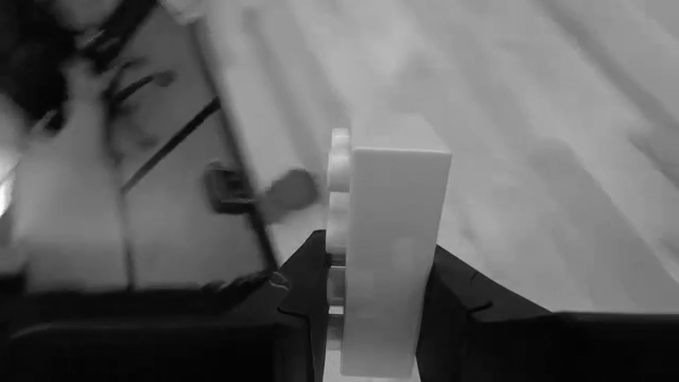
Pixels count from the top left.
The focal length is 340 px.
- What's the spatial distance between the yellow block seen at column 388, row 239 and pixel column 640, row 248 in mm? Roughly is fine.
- 225 mm
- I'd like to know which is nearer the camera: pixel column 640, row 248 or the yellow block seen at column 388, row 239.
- The yellow block seen at column 388, row 239
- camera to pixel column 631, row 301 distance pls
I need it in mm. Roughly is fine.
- 210 mm
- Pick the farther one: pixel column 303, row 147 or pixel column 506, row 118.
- Pixel column 303, row 147
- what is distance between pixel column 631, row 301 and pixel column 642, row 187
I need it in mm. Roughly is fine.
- 71 mm
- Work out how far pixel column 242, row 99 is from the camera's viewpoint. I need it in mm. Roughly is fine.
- 403 mm
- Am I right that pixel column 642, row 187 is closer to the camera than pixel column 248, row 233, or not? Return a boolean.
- True
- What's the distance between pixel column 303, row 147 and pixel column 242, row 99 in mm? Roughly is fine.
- 112 mm
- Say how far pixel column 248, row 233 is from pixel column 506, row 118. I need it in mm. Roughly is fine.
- 272 mm
